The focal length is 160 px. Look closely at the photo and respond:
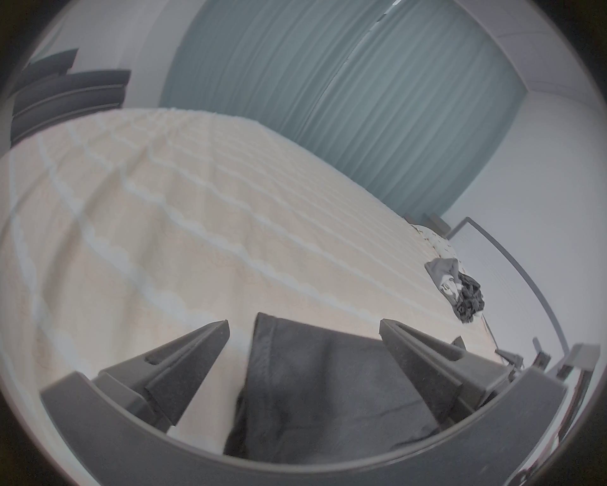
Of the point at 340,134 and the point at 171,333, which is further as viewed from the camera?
the point at 340,134

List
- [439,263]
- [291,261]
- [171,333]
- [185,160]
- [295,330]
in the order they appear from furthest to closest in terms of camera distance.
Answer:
1. [439,263]
2. [185,160]
3. [291,261]
4. [295,330]
5. [171,333]

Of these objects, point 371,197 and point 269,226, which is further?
point 371,197

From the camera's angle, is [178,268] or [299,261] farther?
[299,261]

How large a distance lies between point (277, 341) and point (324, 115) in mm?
1563

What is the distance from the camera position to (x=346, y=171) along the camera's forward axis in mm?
1410

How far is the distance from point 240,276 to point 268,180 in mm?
245

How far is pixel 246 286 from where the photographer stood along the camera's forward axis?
14.2cm

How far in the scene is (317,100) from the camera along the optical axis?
42.77 inches

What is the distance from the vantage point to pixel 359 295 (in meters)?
0.223

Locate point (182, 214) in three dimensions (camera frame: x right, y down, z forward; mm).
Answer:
(-131, -32, 154)

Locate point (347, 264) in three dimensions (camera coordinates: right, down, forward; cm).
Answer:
(7.4, 3.4, 26.4)

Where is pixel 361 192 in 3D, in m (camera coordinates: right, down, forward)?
(0.344, -0.296, 0.903)

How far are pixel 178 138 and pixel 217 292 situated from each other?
366mm

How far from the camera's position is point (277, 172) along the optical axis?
0.387 meters

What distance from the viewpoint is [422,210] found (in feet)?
4.983

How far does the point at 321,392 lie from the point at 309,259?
153mm

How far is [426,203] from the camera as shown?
1.472m

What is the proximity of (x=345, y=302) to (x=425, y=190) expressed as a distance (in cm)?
181.0

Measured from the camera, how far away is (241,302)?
0.129m

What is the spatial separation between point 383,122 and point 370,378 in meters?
1.656

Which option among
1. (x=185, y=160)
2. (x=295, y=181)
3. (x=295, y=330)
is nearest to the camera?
(x=295, y=330)

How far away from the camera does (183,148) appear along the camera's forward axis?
0.819 feet
